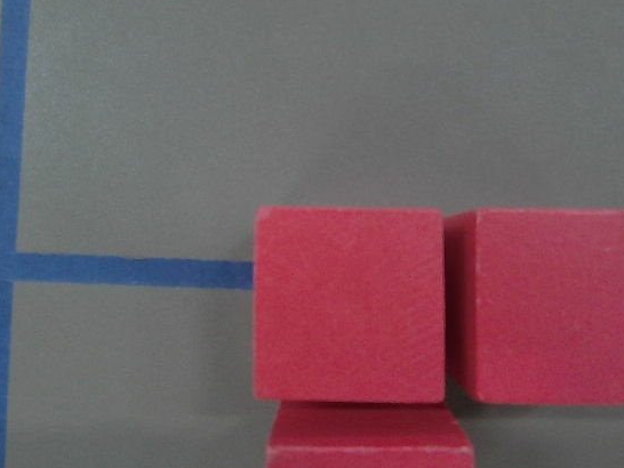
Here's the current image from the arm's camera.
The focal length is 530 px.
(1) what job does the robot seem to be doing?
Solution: Probably picking or arranging blocks
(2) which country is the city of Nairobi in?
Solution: Kenya
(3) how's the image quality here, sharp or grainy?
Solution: It's a bit soft and grainy, but the main shapes are still clear.
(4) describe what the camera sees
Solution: Three red blocks sit close together on a grey surface marked with blue strips that look like tape.
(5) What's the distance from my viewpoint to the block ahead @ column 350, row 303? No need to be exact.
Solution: 5 inches.
